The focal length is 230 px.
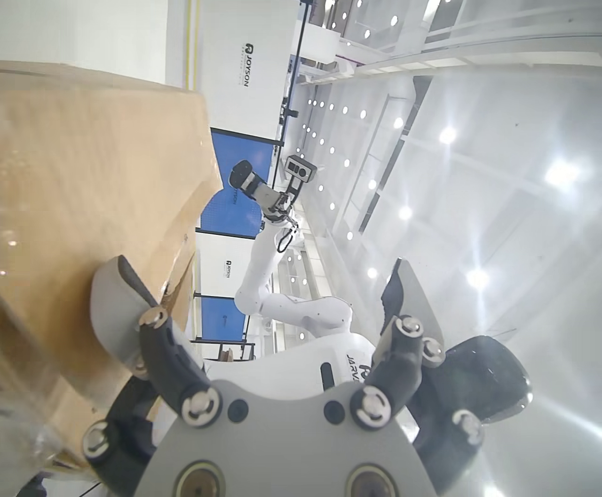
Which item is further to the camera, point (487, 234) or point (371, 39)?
point (371, 39)

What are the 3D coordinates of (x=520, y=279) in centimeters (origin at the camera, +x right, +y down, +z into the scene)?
(340.8, 39.8, 308.3)

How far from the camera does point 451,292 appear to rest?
12.821 ft

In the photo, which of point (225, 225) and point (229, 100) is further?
point (225, 225)

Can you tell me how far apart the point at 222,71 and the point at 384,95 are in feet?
13.789

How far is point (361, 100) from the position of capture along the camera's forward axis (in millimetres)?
5557

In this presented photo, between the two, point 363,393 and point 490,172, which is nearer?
point 363,393

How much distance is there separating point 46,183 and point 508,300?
4.680 meters

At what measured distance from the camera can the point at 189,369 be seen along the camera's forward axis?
69mm

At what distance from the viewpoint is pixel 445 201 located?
13.245 feet

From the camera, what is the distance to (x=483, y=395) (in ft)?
1.395

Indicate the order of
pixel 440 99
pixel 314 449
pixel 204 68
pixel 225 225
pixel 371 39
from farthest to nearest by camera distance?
pixel 371 39 > pixel 440 99 > pixel 225 225 > pixel 204 68 > pixel 314 449

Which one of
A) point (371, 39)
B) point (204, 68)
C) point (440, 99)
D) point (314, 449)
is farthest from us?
point (371, 39)

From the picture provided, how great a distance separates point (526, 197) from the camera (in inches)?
119.61

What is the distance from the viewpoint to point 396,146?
476.3cm

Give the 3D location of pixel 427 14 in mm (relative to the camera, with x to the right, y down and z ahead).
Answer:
(2475, -4224, 3581)

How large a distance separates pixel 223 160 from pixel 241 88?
832 millimetres

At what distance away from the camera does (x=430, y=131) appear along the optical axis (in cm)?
413.4

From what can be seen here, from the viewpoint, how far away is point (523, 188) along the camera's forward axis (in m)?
3.055

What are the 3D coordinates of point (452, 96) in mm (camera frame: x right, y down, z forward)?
(2927, -2781, 3781)

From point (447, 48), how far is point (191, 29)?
405.9 centimetres

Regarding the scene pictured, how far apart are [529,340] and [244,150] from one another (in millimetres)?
4749

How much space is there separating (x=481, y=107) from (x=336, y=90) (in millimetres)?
4062
